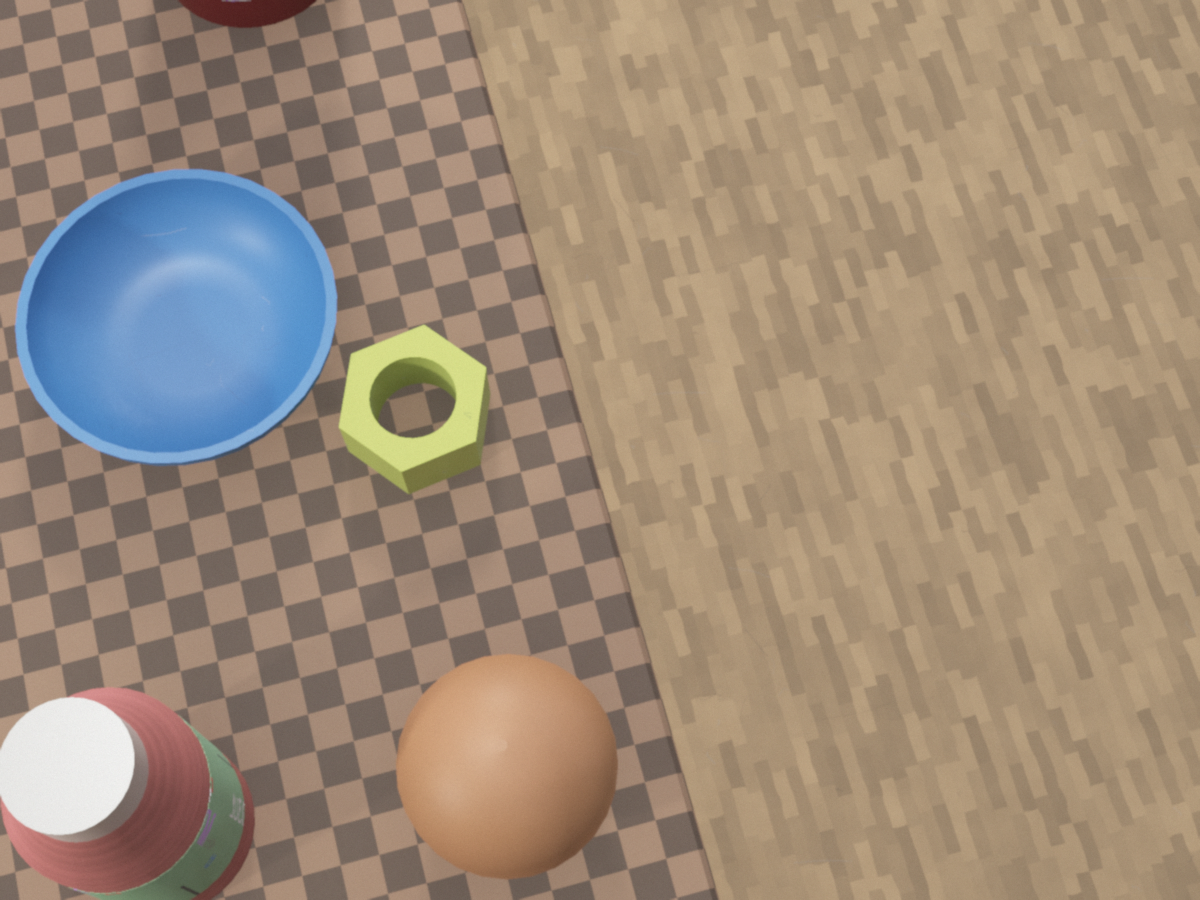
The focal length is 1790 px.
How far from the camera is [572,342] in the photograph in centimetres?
125.2

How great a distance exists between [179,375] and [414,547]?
0.087 m

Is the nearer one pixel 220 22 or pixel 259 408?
pixel 259 408

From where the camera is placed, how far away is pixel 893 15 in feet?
4.394

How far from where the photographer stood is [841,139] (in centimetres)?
130.4

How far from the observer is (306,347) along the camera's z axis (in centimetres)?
51.8

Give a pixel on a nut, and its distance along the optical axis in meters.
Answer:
(397, 372), 0.514 meters

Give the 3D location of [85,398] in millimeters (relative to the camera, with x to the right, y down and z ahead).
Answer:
(-148, -15, 514)

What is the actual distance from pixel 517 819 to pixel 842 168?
3.061 feet

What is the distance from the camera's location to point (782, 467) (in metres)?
1.220

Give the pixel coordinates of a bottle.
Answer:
(123,799)

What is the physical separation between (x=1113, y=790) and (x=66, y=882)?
0.870 metres

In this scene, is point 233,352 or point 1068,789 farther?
point 1068,789

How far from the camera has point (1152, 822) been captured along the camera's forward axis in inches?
44.84

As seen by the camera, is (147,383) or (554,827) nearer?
(554,827)

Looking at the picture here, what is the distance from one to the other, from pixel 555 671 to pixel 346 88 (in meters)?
0.210

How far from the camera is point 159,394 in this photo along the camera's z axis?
1.707 feet

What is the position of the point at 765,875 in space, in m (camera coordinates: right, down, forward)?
(0.104, 0.268, 1.129)

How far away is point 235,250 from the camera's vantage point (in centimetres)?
53.3
